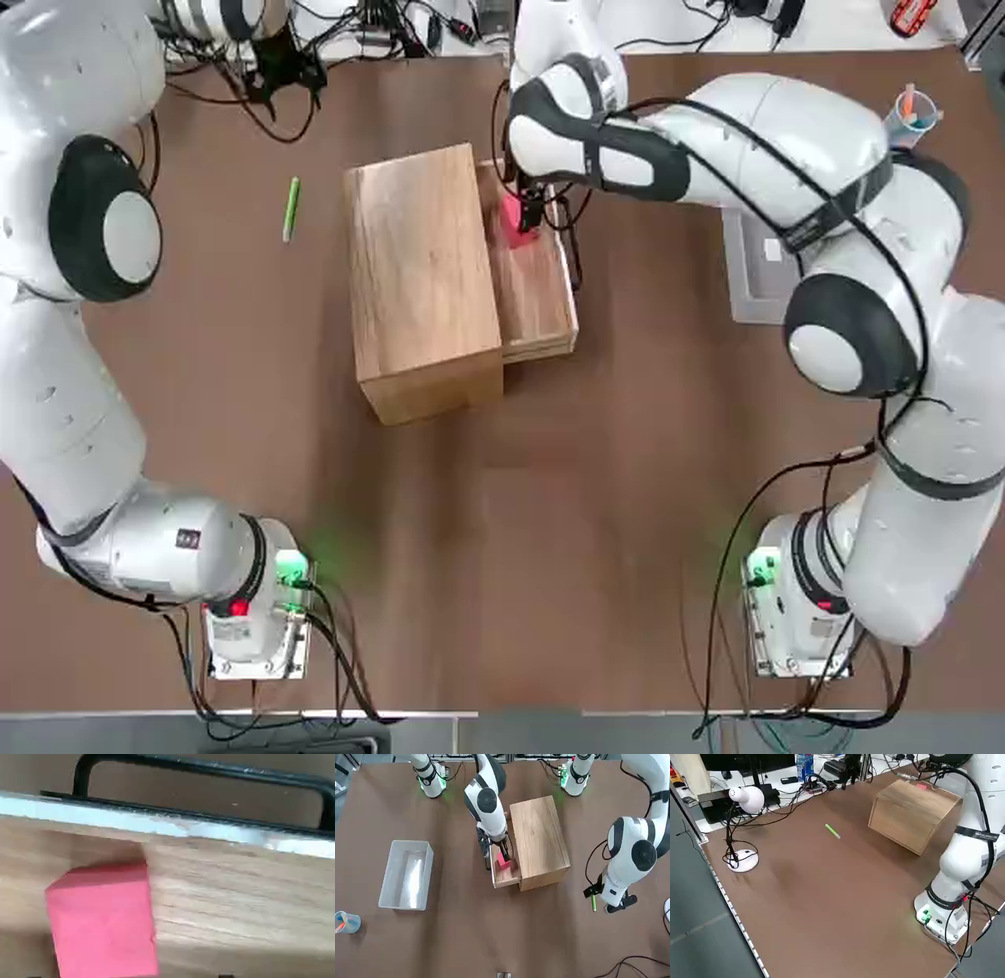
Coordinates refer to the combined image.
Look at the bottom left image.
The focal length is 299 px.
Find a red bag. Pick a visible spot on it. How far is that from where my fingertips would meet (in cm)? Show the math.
Where the fingertips would meet: pixel (133, 977), depth ≈ 15.6 cm
Red bag: pixel (105, 923), depth ≈ 16.4 cm
Ahead = object depth - fingertip depth = 16.4 - 15.6 = 0.8 cm
Right of the fingertips ≈ -1.6 cm
Down from the fingertips ≈ -2.7 cm
Distance = √(ahead² + right² + down²) = √(0.8² + (-1.6)² + (-2.7)²) = 3.2 cm
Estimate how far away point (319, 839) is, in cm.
14.8
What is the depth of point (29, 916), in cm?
22.8
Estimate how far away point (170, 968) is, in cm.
24.1
